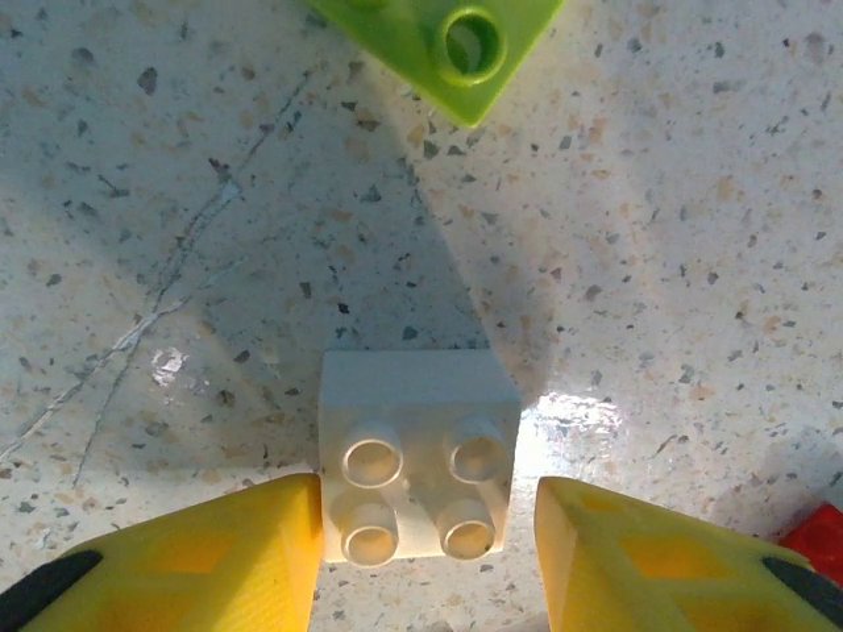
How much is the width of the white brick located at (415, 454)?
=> about 0.030 metres
